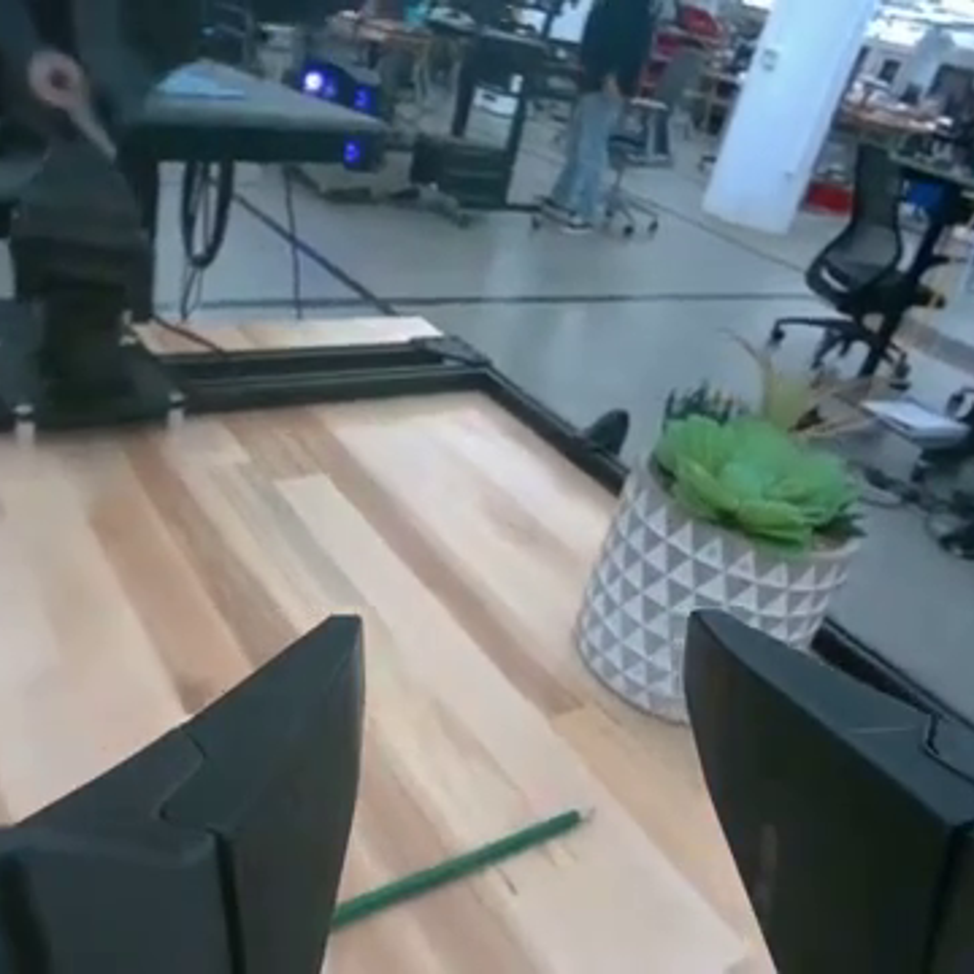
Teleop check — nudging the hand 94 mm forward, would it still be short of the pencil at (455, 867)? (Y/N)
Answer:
Y
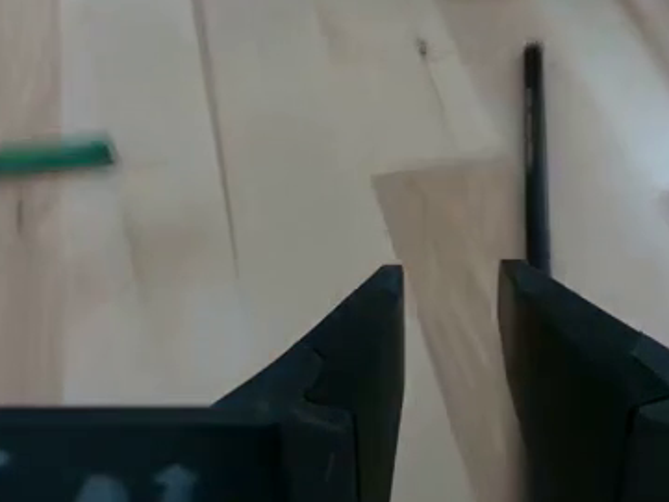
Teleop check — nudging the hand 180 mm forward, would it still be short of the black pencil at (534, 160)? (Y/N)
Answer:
N
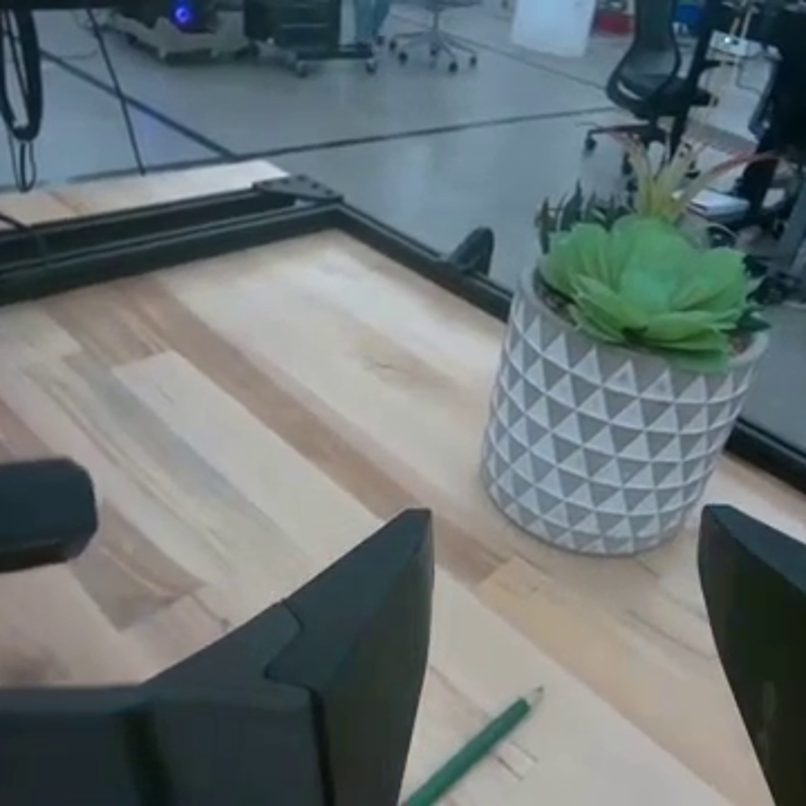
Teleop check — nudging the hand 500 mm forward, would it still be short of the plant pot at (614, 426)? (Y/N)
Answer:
N
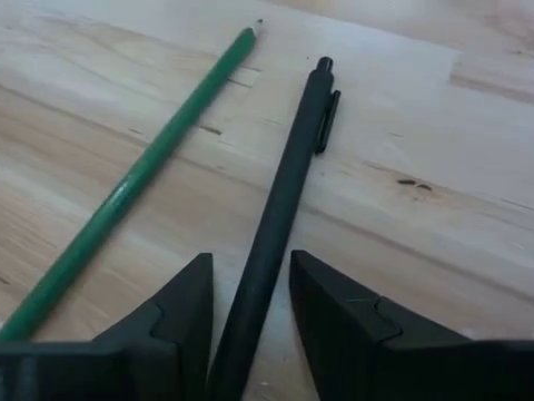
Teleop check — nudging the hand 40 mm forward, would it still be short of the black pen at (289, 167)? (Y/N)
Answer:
N
